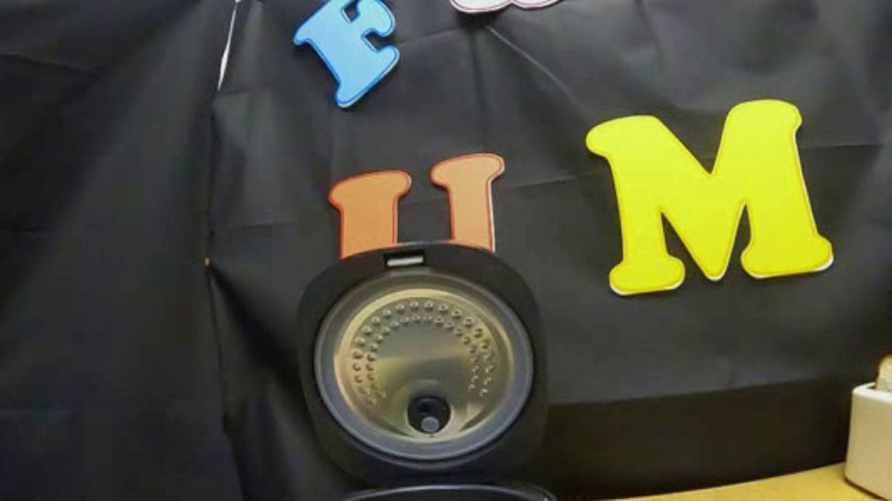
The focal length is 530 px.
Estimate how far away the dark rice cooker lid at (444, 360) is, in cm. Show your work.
Real span: about 21.4 cm
Endpoints: (302, 366), (542, 357)
Span in pixels = sqrt((542 - 302)^2 + (366 - 357)^2) = 240 px
Distance = focal length * real span / span in pixels = 530 * 21.4 / 240 = 47.3 cm
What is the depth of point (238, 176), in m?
1.01
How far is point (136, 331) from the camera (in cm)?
86.6
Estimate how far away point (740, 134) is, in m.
0.64
